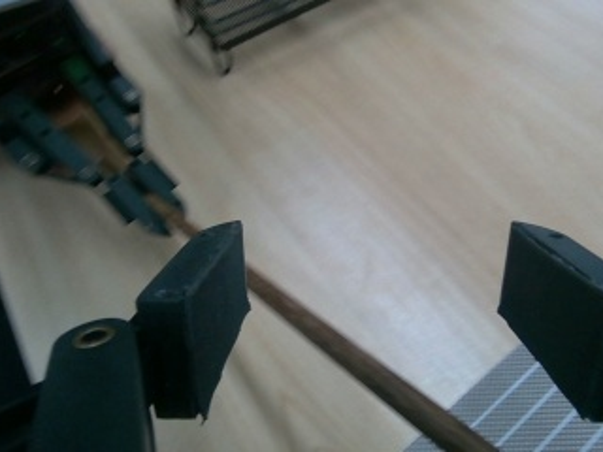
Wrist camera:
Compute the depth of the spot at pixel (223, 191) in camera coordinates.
27.1 cm
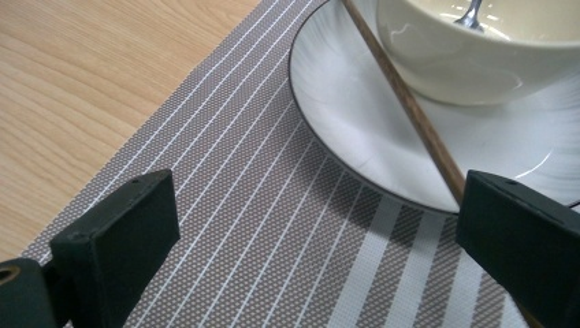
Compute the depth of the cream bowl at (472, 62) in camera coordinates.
12.9 cm
